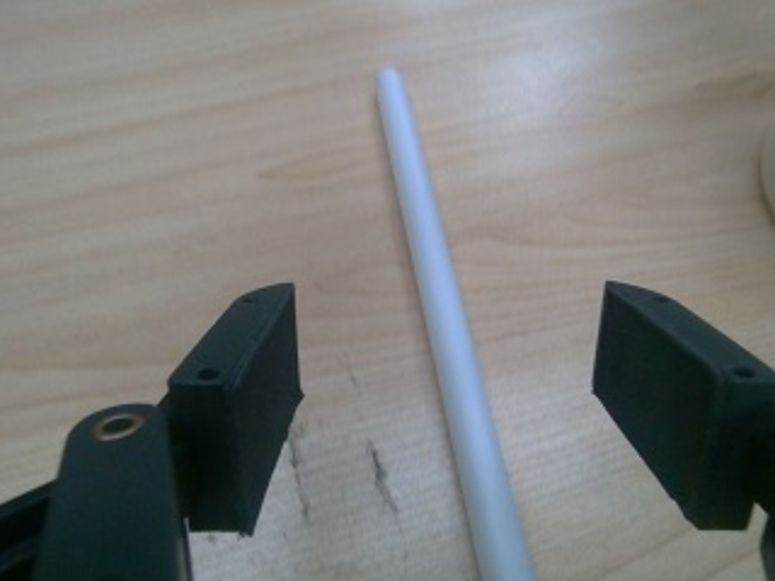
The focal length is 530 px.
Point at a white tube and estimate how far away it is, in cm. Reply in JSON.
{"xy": [500, 543], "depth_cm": 13.2}
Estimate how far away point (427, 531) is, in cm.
13.5
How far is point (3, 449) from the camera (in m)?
0.143
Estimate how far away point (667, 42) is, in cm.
25.5
